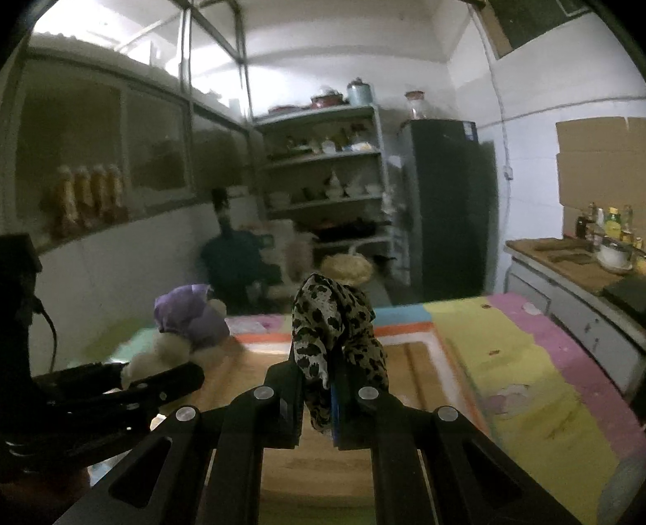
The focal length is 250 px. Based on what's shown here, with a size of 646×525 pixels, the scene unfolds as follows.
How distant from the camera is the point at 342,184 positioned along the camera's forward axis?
6.571ft

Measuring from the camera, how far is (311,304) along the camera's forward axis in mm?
119

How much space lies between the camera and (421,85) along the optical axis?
6.162ft

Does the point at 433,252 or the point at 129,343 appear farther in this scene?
the point at 433,252

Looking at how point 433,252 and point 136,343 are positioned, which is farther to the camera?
point 433,252

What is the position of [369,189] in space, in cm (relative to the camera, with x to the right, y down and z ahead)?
(36.4, -57.4, 190.5)

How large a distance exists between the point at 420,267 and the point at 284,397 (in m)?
1.96

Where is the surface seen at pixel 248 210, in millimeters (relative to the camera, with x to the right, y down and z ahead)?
(-528, -372, 1725)

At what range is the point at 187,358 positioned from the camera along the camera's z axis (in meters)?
0.15

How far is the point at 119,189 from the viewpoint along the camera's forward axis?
1.869ft

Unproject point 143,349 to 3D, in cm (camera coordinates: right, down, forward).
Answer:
(-24.8, 11.7, 27.2)

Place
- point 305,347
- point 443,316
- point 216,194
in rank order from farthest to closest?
point 216,194 → point 443,316 → point 305,347

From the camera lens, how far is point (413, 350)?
1.027ft

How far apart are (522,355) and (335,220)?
2001 millimetres

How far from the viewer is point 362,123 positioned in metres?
1.98

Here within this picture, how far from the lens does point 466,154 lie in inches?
60.41

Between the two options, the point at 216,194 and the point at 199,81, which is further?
the point at 199,81

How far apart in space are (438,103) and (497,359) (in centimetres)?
251.1

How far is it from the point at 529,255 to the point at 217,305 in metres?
1.06

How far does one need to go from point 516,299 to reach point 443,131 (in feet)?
5.15

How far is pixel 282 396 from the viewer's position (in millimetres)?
81

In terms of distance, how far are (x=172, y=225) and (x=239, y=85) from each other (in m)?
1.94

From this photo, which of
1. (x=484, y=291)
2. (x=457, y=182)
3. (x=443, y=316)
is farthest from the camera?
(x=484, y=291)
